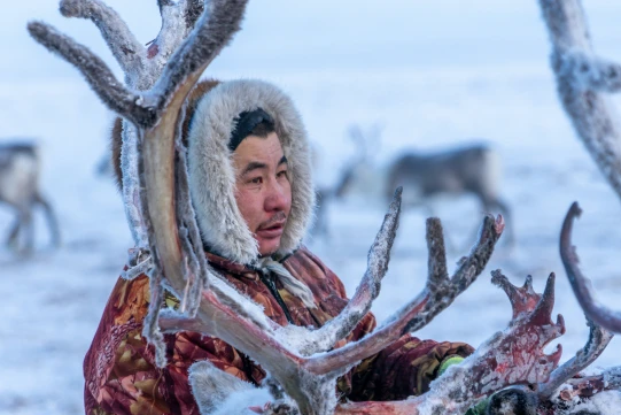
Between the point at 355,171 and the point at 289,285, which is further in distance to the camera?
the point at 355,171

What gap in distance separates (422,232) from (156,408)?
10746 mm

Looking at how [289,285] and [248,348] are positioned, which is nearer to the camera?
[248,348]

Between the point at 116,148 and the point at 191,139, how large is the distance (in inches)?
11.2

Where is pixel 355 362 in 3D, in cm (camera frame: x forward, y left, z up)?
(210, -10, -35)

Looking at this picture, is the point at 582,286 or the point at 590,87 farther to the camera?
the point at 582,286

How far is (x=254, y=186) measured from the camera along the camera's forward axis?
270 centimetres

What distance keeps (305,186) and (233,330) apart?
86 centimetres

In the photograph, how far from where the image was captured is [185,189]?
184 centimetres

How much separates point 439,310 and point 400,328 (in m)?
0.10

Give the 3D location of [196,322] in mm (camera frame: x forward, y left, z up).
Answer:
(2051, 248, -250)

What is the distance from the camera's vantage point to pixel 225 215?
255cm

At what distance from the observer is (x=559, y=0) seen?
1.42 meters

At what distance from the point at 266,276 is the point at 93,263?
8980 millimetres

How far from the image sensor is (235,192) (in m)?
2.64

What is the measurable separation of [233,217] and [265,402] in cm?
68

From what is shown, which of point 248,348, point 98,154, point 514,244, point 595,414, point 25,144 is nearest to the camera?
point 248,348

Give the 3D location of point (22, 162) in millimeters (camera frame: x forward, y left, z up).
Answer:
(12987, 3964, 615)

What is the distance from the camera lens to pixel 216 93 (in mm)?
2610

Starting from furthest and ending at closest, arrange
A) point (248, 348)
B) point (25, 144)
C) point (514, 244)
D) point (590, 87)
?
point (25, 144)
point (514, 244)
point (248, 348)
point (590, 87)

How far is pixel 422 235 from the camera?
12712 millimetres

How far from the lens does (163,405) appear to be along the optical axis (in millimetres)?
2363

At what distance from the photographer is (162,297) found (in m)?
1.90
